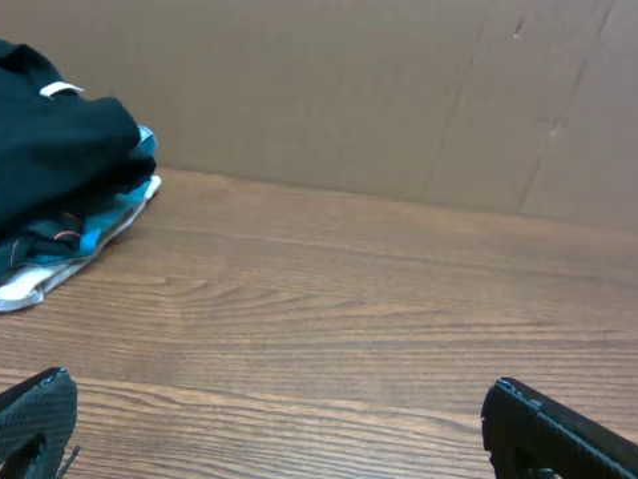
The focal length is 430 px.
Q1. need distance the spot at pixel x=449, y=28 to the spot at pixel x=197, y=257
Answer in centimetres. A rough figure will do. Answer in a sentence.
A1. The real-world distance between the spot at pixel x=449, y=28 and the spot at pixel x=197, y=257 is approximately 40cm.

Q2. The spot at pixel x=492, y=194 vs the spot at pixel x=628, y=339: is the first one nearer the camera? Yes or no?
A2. No

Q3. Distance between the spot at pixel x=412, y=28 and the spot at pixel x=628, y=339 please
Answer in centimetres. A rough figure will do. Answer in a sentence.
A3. Measured in 3D, the distance from the spot at pixel x=412, y=28 to the spot at pixel x=628, y=339 is 40cm.

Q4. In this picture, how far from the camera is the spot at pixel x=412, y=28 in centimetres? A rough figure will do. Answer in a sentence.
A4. The spot at pixel x=412, y=28 sits 52cm from the camera.

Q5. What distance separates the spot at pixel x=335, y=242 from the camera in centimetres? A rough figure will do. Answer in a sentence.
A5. The spot at pixel x=335, y=242 sits 50cm from the camera.

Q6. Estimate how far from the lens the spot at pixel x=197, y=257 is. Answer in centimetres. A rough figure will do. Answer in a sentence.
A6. From the lens, the spot at pixel x=197, y=257 is about 42cm away.

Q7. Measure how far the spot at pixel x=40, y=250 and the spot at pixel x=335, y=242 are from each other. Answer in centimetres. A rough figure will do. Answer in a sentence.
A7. The distance from the spot at pixel x=40, y=250 to the spot at pixel x=335, y=242 is 29cm.

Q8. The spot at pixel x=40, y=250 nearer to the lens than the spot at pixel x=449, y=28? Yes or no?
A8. Yes

